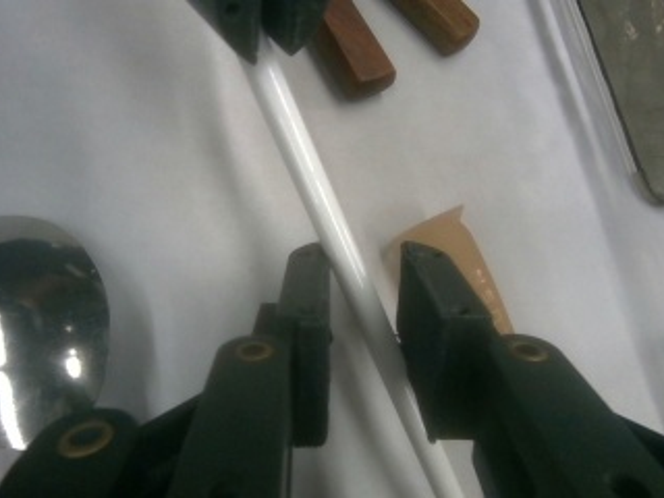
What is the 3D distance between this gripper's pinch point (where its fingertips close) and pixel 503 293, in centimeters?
5.0

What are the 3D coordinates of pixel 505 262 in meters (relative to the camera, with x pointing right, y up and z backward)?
(0.053, -0.004, -0.139)

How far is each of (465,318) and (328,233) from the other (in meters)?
0.029

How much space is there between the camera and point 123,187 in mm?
108

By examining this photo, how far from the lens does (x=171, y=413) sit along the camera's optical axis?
0.204 feet

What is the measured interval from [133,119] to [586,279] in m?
0.144

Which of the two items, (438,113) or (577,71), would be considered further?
(577,71)

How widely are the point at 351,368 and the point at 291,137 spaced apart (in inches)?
2.30

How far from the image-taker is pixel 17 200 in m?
0.099

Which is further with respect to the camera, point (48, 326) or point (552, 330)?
point (552, 330)

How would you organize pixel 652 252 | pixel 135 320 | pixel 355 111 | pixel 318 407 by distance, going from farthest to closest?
pixel 652 252 > pixel 355 111 > pixel 135 320 > pixel 318 407

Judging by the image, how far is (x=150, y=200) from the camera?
4.29 inches

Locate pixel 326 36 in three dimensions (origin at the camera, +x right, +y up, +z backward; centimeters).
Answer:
(-0.2, 6.1, -13.0)

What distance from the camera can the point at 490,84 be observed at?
159 mm

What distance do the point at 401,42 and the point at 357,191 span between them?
0.193 ft

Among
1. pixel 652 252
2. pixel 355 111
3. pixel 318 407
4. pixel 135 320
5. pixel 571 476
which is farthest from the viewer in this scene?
pixel 652 252

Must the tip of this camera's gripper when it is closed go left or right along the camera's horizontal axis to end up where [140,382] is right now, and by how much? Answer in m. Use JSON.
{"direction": "left", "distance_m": 0.049}

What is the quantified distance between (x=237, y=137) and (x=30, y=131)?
0.048 meters

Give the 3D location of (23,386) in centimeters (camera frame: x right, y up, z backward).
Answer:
(-5.4, -2.4, -7.8)

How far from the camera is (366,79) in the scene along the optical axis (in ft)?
0.417

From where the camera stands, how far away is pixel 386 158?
5.32 inches

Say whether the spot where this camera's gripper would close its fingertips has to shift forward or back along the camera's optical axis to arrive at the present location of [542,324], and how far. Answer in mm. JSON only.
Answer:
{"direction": "forward", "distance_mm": 25}

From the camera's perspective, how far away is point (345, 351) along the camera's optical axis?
115mm

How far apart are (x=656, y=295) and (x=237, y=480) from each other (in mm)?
165

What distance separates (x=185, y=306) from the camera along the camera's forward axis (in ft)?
0.344

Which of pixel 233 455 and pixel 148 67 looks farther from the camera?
pixel 148 67

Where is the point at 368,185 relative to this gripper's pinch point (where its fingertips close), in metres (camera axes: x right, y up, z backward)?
(0.003, 0.025, -0.018)
